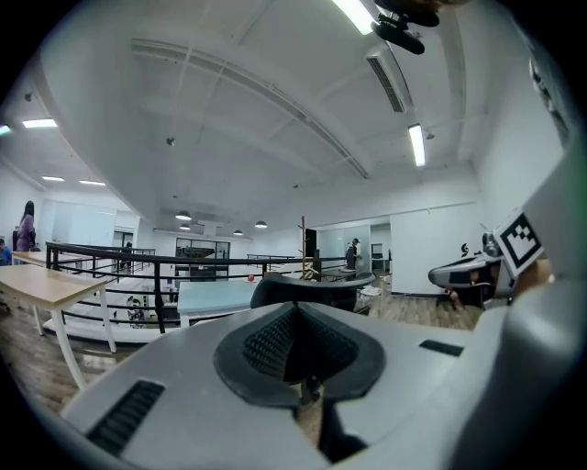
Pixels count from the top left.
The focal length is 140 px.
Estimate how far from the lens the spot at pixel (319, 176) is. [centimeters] 423.7
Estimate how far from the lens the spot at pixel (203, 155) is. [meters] 2.891
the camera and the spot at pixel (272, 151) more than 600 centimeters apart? No
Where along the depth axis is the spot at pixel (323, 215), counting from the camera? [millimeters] 4764
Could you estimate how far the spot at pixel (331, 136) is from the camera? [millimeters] 2413
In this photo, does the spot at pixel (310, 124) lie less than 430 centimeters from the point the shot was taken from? Yes
